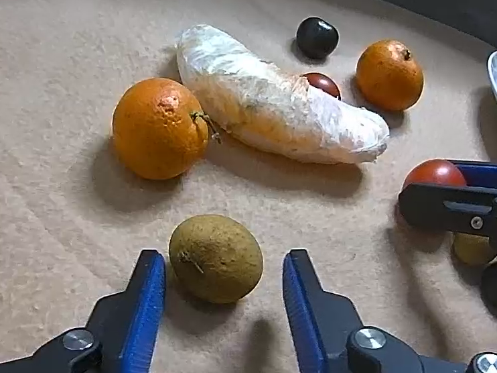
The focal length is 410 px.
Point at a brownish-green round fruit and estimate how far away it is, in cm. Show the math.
Position in the image: (216, 258)
Opposite edges: (213, 305), (217, 214)
Apparent span = √((217 − 213)² + (305 − 214)²) = 91 px
Physical span ≈ 2.8 cm
Depth = focal length × physical span ÷ apparent span = 410 × 2.8 ÷ 91 = 12.6 cm
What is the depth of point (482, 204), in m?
0.14
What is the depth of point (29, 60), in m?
0.17
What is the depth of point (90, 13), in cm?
20.4
